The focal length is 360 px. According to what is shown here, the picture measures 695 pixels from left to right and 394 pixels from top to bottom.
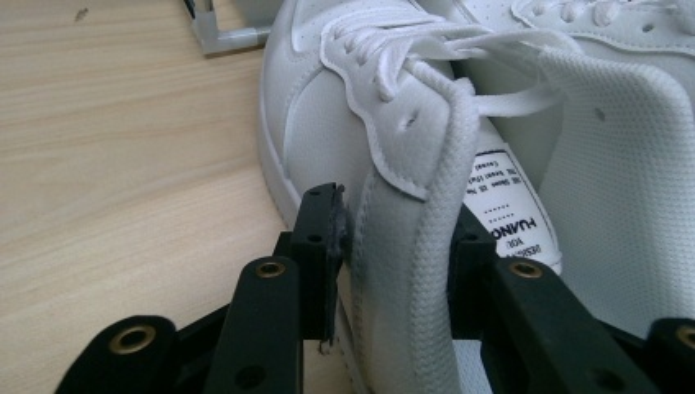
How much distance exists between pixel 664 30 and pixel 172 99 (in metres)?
0.23

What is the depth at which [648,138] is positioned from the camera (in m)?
0.09

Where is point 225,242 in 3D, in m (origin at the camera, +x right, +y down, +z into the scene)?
(-0.055, 0.020, 0.160)

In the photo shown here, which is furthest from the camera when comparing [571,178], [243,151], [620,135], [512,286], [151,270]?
[243,151]

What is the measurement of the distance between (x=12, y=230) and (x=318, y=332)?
15.4cm

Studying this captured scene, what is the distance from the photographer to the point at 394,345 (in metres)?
0.08

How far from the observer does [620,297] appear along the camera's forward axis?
0.309ft

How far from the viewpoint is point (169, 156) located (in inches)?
7.16

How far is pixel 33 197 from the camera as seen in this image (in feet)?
0.53

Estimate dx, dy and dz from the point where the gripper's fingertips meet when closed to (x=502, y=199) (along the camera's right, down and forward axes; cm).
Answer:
(4.7, -0.7, 1.5)

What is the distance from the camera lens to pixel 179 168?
0.587ft

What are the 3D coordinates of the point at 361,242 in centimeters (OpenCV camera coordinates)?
(0.4, 1.1, 8.9)

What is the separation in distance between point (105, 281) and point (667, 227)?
196 mm

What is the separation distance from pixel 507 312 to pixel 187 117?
0.19 meters

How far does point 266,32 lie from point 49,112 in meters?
0.13

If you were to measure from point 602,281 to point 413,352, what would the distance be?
0.199ft

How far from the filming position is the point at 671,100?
3.40 inches

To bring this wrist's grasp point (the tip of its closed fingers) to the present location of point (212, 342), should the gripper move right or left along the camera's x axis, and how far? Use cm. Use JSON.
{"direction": "left", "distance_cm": 3.6}

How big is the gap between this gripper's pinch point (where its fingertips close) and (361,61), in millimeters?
52

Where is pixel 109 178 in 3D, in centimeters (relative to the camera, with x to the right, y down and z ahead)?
(-11.5, -0.9, 17.1)

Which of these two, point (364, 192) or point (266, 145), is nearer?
point (364, 192)

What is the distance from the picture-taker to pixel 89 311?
0.14m

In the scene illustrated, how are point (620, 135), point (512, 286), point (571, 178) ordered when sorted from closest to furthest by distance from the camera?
point (512, 286) < point (620, 135) < point (571, 178)

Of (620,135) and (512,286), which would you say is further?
(620,135)

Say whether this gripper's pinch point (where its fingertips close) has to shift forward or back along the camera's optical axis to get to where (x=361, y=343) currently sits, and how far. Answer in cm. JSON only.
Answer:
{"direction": "back", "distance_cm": 2.1}

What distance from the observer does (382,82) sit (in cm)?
9.5

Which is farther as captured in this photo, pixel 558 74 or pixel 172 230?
pixel 172 230
